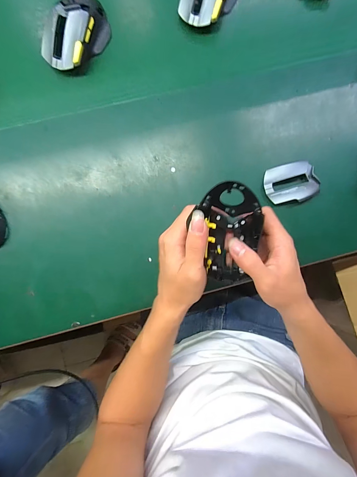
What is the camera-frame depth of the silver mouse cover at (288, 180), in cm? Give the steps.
Opposite edges: (262, 183), (320, 183)
Physical span parallel to the image plane ≈ 8.5 cm
Span in pixels = 320 - 262 = 58 px
Focal length ≈ 250 px
Depth = focal length · physical span / span in pixels = 250 · 8.5 / 58 = 36.6 cm
